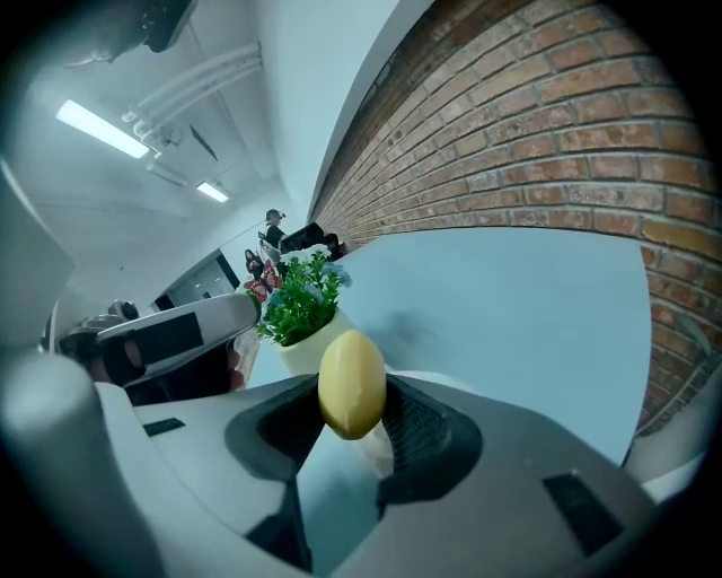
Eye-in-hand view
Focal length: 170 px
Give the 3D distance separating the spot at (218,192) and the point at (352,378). 430 centimetres
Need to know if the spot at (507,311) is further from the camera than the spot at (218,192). no
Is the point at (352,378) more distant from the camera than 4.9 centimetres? yes
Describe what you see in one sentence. A gripper holds a yellow, lemon-like object above a pale table with a potted flowering plant on it, beside a brick wall.
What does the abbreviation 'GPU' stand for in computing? Graphics processing unit
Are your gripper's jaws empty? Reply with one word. No
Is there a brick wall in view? Yes, there is a brick wall beside the table.
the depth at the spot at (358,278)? 61 centimetres
